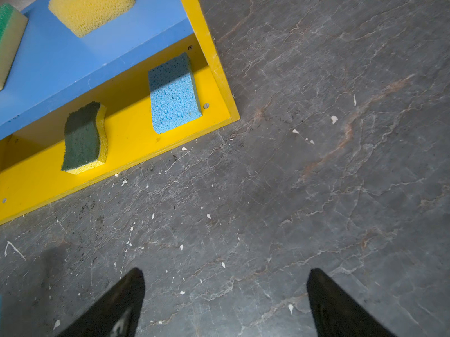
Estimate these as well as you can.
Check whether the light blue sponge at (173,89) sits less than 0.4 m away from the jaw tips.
Yes
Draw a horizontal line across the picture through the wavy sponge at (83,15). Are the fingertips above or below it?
Below
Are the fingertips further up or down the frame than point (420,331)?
Up
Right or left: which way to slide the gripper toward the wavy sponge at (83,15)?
Left
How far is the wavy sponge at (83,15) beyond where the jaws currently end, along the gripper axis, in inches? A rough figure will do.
Approximately 6 in
